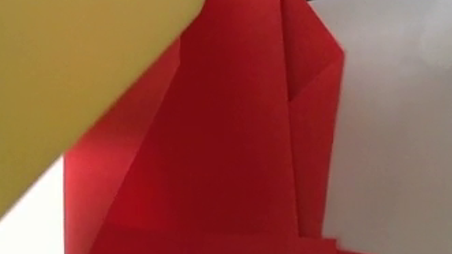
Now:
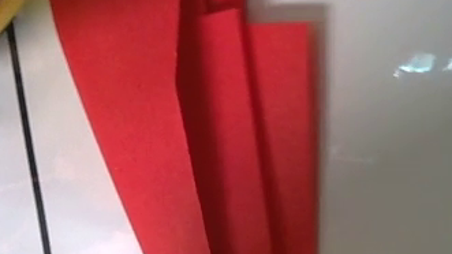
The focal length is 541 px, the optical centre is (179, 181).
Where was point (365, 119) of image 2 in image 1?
out of view
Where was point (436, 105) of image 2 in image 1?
out of view
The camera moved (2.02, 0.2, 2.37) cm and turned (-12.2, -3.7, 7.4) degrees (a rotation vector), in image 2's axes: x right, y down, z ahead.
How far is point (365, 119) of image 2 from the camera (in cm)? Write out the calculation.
Match in image 1: out of view, so can't triangulate
Depth by eye ≈ 6.7 cm
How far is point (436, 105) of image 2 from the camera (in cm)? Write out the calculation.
Match in image 1: out of view, so can't triangulate
Depth by eye ≈ 6.1 cm
